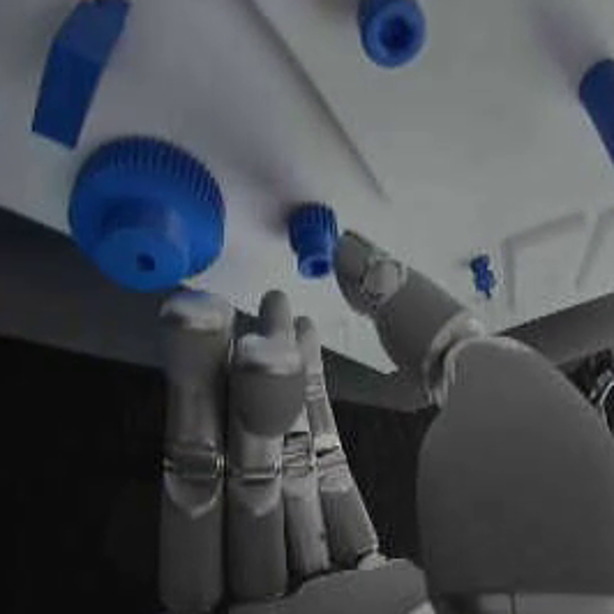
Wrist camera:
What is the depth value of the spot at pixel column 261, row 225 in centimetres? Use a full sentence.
The distance from the camera to the spot at pixel column 261, row 225 comes out to 14.3 cm.
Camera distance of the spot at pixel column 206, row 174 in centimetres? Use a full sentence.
Relative to the camera, the spot at pixel column 206, row 174 sits at a depth of 11.2 cm.
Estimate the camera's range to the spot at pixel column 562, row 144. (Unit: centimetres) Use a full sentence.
The picture puts the spot at pixel column 562, row 144 at a depth of 9.1 cm.
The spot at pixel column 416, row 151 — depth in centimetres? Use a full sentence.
Looking through the camera, the spot at pixel column 416, row 151 is about 10.0 cm away.
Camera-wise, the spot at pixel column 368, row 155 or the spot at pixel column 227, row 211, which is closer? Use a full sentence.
Of the spot at pixel column 368, row 155 and the spot at pixel column 227, row 211, the camera is closer to the spot at pixel column 368, row 155.
